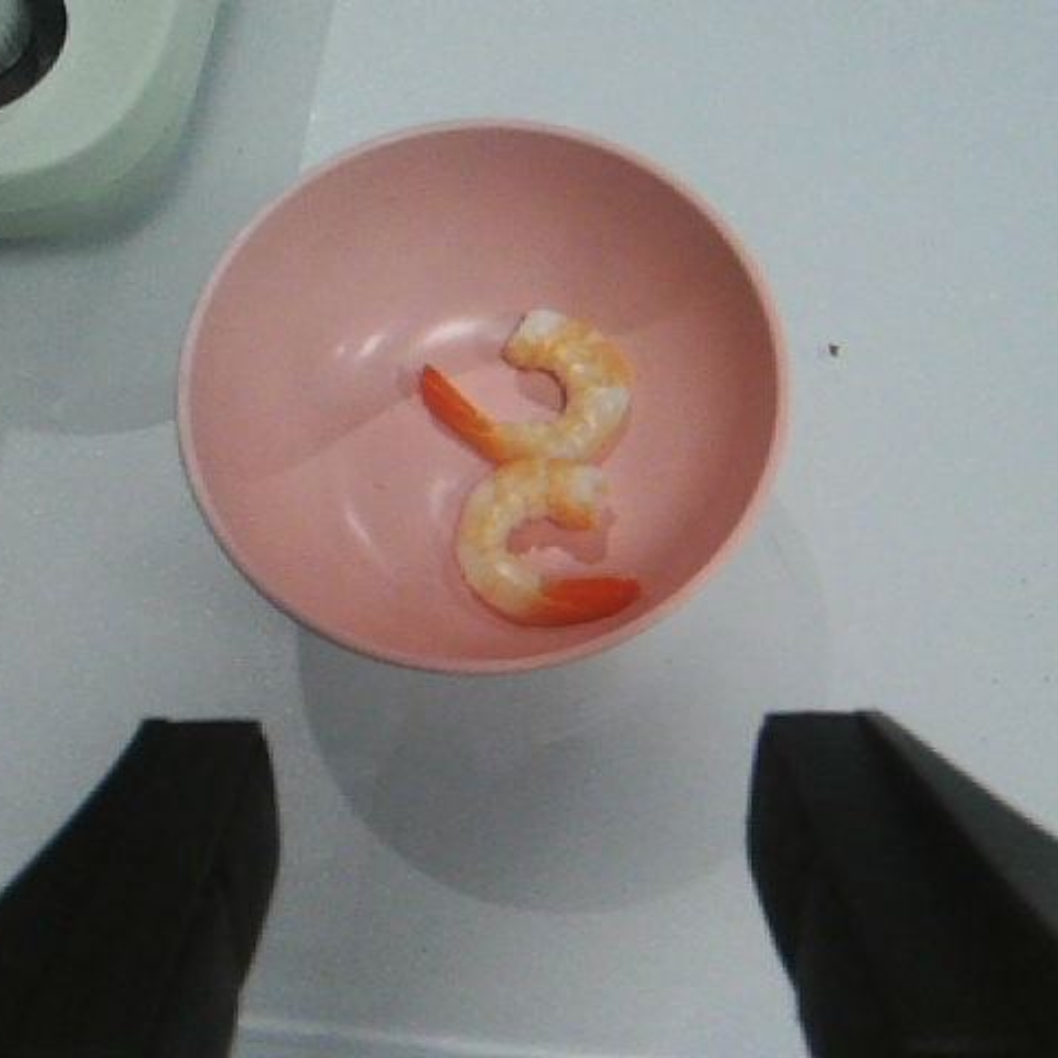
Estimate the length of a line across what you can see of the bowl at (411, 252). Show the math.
Physical span: about 13.2 cm
Edges: (179, 396), (783, 396)
Span in the image = 783 - 179 = 604 px
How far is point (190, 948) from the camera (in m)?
0.082
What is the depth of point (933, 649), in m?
0.276
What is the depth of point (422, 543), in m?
0.279
